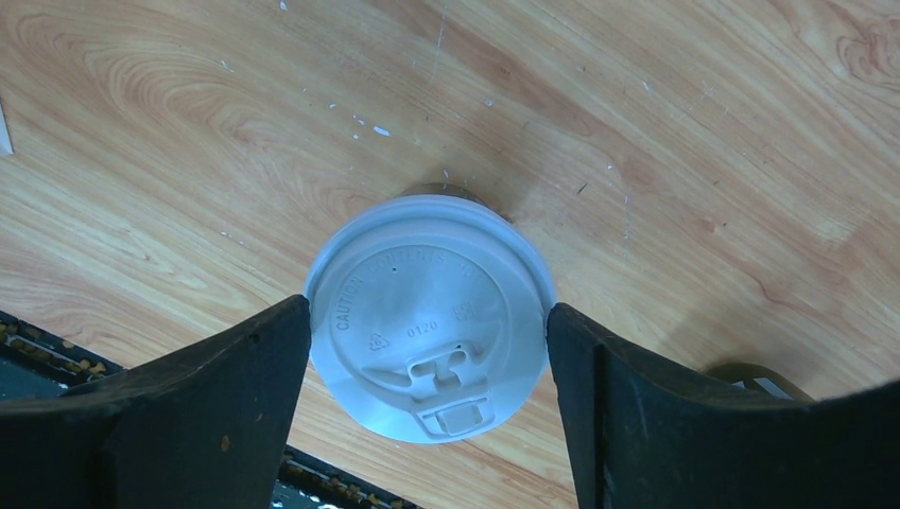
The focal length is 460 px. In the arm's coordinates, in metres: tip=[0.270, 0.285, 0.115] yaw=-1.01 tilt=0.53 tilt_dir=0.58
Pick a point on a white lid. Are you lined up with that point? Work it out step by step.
White lid: pixel (432, 296)
Where the gripper would land: (427, 306)
Offset right in the image ~ 0.002 m
Offset up in the image ~ 0.006 m
Image right, in the arm's axes = (cos(yaw), sin(yaw)) = (cos(-1.01), sin(-1.01)) = (0.532, -0.847)
Image up, in the arm's axes = (-sin(yaw), cos(yaw)) = (0.847, 0.532)
Move = offset right * image right + offset up * image up = 0.002 * (0.532, -0.847) + 0.006 * (0.847, 0.532) = (0.006, 0.001) m
Goal = tip + move = (0.270, 0.285) + (0.006, 0.001) = (0.276, 0.286) m
Distance to move = sqrt(0.006**2 + 0.001**2) = 0.006 m
Lined up (within 0.02 m)? 0.006 < 0.02, so yes
